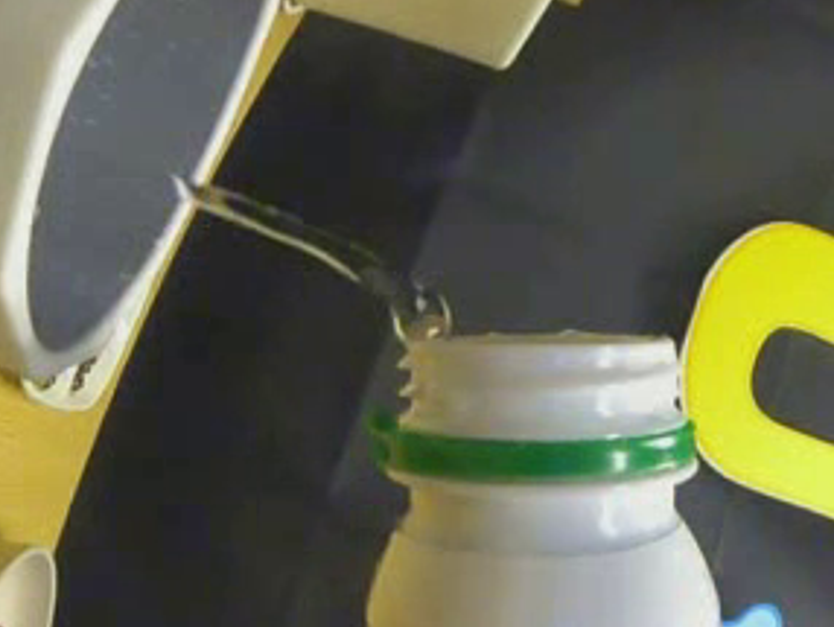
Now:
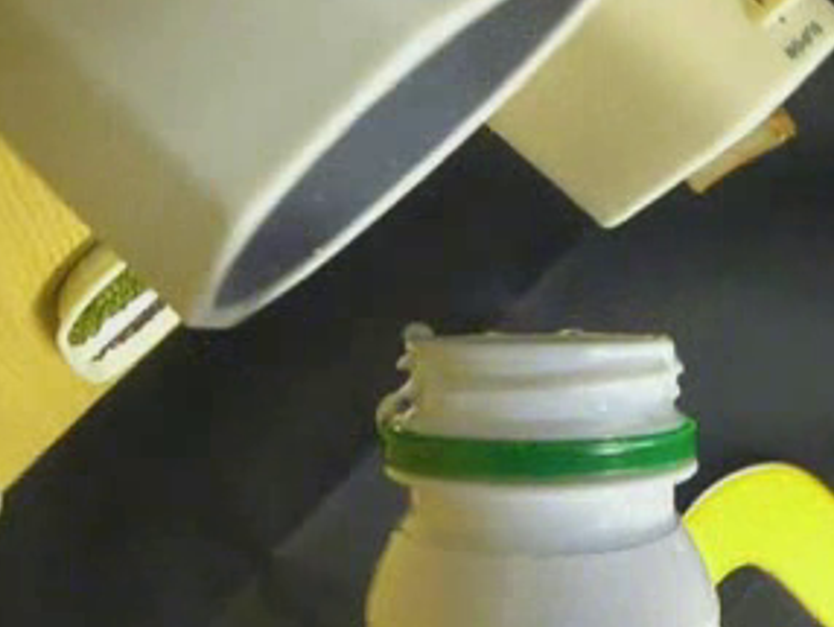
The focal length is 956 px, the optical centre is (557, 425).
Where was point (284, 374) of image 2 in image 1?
[264, 316]
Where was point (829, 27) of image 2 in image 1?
out of view
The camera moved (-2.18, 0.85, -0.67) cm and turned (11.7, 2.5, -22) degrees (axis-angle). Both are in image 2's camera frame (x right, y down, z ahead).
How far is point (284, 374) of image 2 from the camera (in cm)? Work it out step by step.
In image 1: (264, 316)
Lens distortion: too large to triangulate
Estimated depth ≈ 80.6 cm
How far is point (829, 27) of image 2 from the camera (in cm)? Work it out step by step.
In image 1: out of view, so can't triangulate
Estimated depth ≈ 57.1 cm
